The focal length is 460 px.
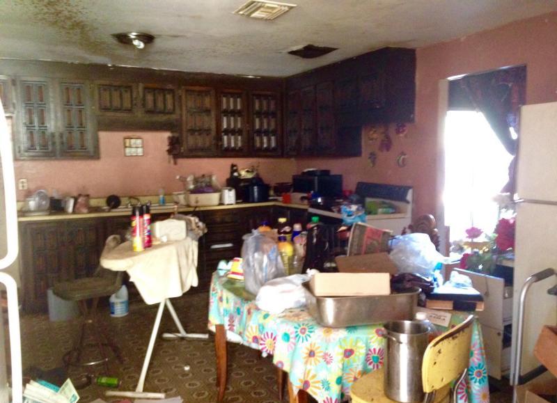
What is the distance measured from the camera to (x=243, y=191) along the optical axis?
5.35 metres

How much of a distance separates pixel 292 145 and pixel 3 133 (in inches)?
173

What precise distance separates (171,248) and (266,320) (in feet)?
3.27

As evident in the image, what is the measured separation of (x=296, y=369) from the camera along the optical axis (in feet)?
5.82

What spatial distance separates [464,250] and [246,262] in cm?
194

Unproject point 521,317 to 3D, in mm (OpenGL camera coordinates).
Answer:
(1189, -570, -2270)

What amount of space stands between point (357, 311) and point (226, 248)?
3.47 m

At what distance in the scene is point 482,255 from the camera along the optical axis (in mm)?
3078

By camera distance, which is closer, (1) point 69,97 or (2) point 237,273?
(2) point 237,273

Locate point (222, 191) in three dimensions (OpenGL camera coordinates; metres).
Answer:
(-0.63, 0.12, -5.17)

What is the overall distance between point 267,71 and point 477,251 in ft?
10.1

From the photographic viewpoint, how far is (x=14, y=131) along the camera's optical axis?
178 inches

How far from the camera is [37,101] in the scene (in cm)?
454

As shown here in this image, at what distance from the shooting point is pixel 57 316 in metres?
4.11

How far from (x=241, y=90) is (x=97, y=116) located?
163cm

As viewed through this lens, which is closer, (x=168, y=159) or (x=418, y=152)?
(x=418, y=152)

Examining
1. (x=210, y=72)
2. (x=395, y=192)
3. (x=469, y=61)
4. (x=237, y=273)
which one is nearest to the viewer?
(x=237, y=273)

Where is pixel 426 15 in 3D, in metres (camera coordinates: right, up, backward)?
(0.98, 1.23, -3.07)

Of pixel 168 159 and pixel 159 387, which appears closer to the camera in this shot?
pixel 159 387

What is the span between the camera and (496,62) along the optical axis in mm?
3371

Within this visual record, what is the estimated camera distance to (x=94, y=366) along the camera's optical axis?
10.4 feet

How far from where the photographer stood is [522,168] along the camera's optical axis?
255cm

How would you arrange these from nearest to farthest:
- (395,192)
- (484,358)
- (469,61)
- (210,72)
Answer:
(484,358)
(469,61)
(395,192)
(210,72)
